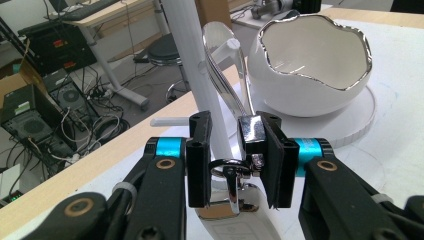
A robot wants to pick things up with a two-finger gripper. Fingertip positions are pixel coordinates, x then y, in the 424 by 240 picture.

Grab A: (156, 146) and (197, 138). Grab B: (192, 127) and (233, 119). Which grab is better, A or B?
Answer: A

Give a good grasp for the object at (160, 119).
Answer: [[172, 132], [180, 150]]

